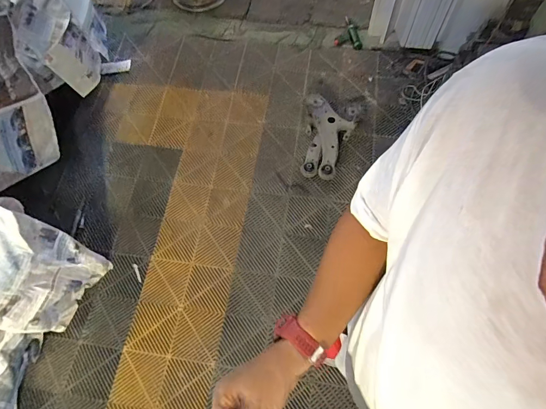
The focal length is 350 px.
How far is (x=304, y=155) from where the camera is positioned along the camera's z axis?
6.046ft

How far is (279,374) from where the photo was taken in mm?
428

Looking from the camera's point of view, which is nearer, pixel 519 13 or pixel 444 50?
pixel 519 13

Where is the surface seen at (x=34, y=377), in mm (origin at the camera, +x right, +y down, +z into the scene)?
(-992, 719, 1465)

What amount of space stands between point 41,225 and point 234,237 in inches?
31.44

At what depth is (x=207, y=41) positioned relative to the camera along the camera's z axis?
2.146 m

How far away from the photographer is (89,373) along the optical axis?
146.0cm

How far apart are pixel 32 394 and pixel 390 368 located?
5.417 feet

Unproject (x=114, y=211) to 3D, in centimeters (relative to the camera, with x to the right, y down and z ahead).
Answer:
(-84.0, 3.9, 186.0)

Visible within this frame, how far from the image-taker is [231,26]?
2326 mm

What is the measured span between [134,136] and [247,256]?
3.003 ft

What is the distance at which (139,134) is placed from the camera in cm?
191.6

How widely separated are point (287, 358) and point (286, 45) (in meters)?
2.111

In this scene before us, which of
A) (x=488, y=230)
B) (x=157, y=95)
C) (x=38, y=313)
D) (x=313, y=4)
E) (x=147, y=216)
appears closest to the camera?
(x=488, y=230)

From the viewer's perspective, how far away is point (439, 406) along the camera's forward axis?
0.331 m

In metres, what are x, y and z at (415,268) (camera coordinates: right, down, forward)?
(0.128, 0.058, 0.318)

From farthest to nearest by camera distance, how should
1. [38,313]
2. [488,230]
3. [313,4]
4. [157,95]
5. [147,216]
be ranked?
[313,4] > [157,95] > [147,216] > [38,313] > [488,230]

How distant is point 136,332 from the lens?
150.5 cm

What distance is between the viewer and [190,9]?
2.308 meters

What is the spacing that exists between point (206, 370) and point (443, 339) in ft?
4.381

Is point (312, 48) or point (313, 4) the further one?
point (313, 4)

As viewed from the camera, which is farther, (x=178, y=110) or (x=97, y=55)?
(x=178, y=110)

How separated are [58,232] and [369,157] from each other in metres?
1.504
